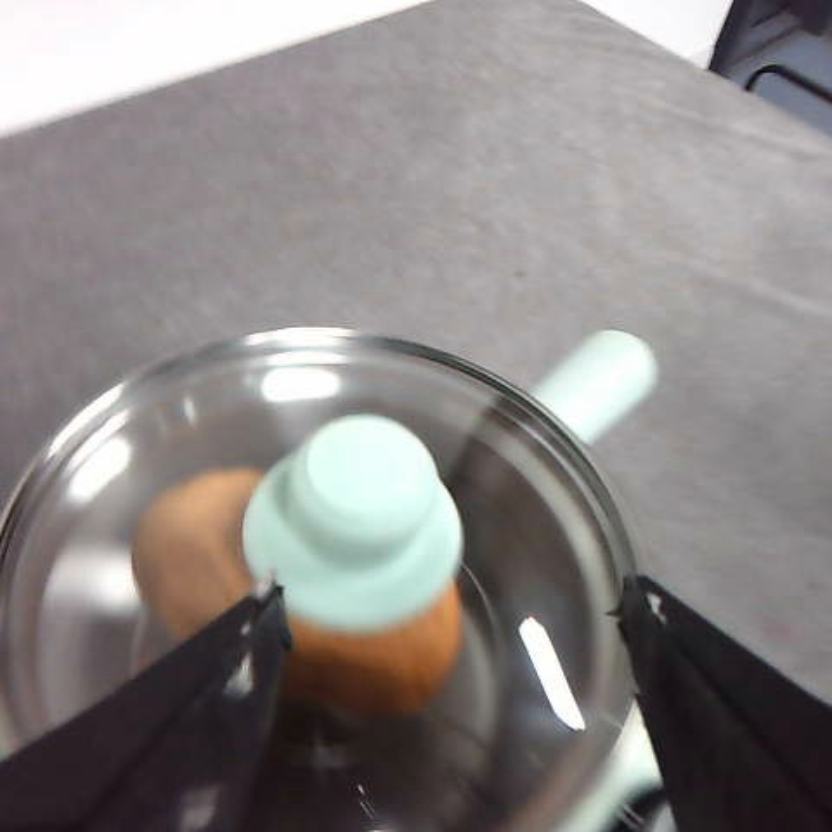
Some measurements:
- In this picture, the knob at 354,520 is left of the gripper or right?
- I'm going with left.
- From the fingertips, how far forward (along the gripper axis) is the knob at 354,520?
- Around 3.8cm forward.
